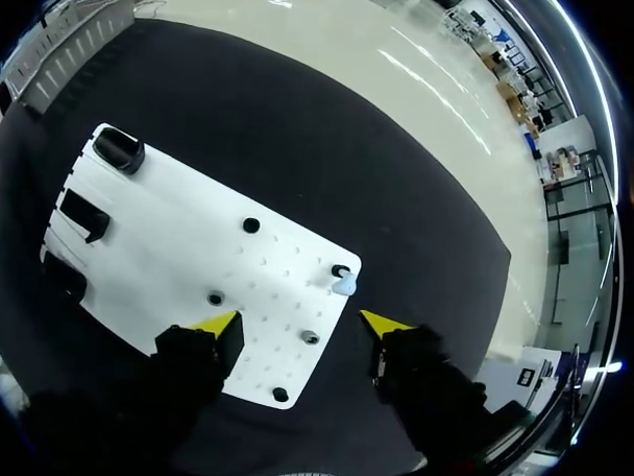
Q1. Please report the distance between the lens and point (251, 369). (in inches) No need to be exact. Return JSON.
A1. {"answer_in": 6}

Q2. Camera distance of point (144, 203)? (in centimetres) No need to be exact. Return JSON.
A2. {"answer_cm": 13}

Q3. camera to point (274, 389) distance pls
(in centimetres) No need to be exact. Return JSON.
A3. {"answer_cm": 16}

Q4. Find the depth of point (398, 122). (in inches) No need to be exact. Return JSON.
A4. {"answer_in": 10}

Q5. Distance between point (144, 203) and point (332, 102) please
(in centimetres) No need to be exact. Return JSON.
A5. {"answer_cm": 21}

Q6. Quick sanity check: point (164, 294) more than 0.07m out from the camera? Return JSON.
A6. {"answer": true}

